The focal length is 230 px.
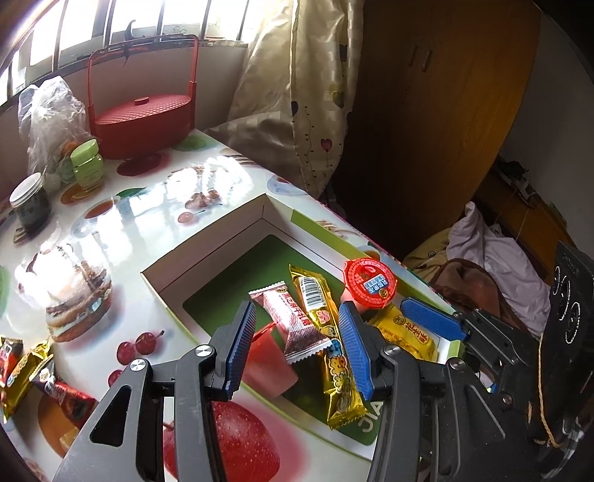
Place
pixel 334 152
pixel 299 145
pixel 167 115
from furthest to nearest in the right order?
1. pixel 334 152
2. pixel 299 145
3. pixel 167 115

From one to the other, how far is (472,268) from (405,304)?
0.74 m

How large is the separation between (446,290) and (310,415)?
61.4 cm

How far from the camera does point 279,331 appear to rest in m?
0.15

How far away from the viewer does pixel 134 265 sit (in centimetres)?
18.1

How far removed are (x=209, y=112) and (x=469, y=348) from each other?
0.78 metres

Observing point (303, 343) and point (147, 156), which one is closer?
point (303, 343)

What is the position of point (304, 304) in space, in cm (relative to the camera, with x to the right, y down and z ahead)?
(0.7, 4.3, 17.5)

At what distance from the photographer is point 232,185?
290 millimetres

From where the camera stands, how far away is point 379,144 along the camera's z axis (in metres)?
0.78

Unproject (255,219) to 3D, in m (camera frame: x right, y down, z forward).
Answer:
(-0.043, -0.032, 0.244)

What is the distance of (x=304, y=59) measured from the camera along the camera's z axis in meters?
0.46

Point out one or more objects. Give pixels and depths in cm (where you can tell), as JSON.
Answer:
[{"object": "green jar", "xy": [87, 167]}, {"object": "gold bar", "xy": [326, 330], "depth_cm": 15.6}, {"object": "white box", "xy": [208, 241], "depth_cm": 19.5}, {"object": "red lidded basket", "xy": [143, 118], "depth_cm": 27.0}, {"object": "pink-and-white candy bar", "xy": [293, 318], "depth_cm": 15.3}, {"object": "dark jar", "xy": [29, 202]}]

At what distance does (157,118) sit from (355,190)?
82.7 cm

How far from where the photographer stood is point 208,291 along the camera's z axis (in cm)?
18.2

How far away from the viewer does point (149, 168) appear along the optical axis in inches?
11.34

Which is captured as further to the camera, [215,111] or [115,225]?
[215,111]

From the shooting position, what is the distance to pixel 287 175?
0.61 meters
